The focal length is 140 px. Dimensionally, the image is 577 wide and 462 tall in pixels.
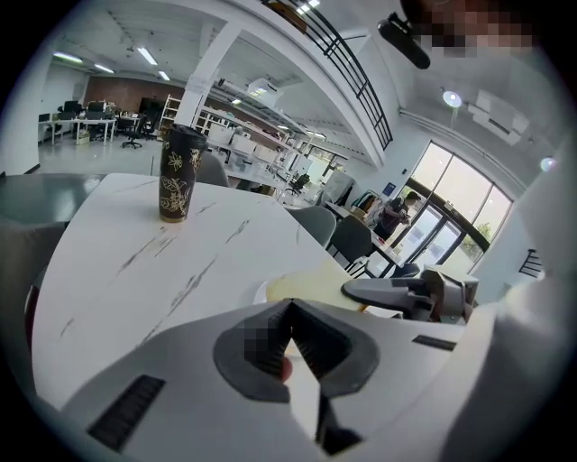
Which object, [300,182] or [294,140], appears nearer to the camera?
[294,140]

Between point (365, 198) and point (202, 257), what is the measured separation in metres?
4.66

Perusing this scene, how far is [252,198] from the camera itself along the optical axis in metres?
0.61

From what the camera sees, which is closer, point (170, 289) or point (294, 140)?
point (170, 289)

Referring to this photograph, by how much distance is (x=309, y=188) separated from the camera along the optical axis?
212.34 inches

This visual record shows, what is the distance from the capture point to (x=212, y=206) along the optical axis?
1.309 feet

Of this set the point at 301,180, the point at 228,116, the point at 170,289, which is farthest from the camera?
the point at 301,180

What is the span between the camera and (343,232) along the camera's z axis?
53.38 inches

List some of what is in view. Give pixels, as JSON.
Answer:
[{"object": "bread", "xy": [302, 290]}]

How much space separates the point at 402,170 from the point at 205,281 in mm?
5374

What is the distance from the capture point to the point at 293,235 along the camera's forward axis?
0.51 m

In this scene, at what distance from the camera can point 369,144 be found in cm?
304.7

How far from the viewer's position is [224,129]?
1.58 metres

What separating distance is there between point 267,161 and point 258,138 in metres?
0.44

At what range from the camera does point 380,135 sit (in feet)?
10.44

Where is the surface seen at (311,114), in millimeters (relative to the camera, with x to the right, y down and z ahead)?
(656, -3479, 3208)

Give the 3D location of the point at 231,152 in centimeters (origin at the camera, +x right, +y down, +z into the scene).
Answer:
(-101.3, -142.6, 208.4)

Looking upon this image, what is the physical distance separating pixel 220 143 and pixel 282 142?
1.06 meters
